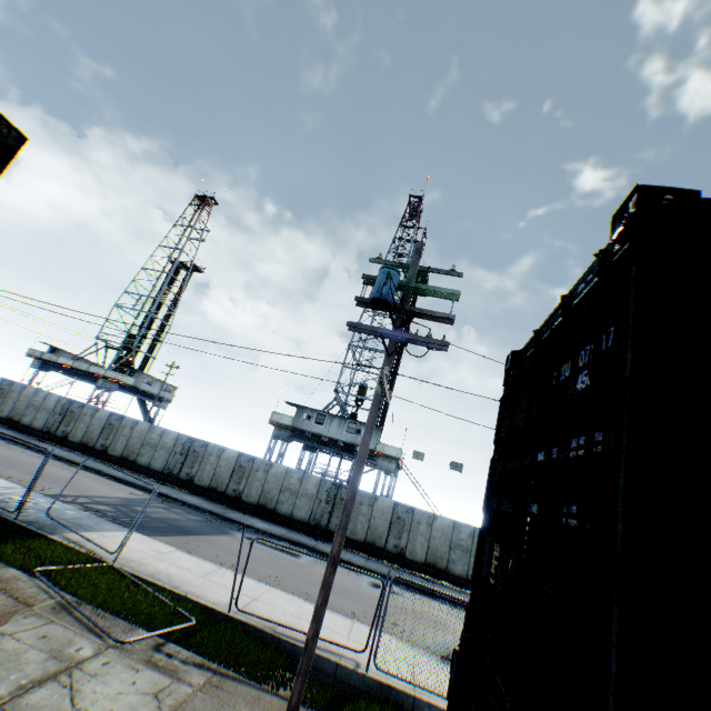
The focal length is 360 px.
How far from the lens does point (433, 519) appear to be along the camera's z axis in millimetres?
21500

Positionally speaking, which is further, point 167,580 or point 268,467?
point 268,467

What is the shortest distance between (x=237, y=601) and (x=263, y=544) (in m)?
8.81

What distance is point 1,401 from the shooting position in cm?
2861

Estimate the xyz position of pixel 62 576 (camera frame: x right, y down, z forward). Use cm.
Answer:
(-715, 539, 869)

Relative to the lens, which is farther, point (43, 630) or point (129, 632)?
point (129, 632)

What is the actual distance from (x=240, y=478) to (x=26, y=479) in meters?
10.9

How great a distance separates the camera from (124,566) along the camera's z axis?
33.3 ft

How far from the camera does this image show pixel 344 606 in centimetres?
1282

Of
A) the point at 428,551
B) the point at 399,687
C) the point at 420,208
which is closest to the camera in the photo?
the point at 399,687

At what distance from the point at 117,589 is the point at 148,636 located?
2357 millimetres

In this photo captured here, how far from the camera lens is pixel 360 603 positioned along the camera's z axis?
44.4 ft

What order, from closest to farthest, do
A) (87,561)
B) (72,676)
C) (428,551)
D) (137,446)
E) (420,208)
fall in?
(72,676) → (87,561) → (428,551) → (137,446) → (420,208)

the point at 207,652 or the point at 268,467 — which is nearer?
the point at 207,652

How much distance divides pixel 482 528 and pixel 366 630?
9.81m

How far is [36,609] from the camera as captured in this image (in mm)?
7082

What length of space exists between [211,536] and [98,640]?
1019 cm

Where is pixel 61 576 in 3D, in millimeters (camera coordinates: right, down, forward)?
(-7032, 5278, 8508)

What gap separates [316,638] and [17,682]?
4442 mm

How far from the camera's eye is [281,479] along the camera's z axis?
2353cm

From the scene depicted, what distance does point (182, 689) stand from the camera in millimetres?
6160

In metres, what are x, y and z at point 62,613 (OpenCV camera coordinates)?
(-5.93, 5.23, 7.20)

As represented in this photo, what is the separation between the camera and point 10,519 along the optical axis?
1095cm
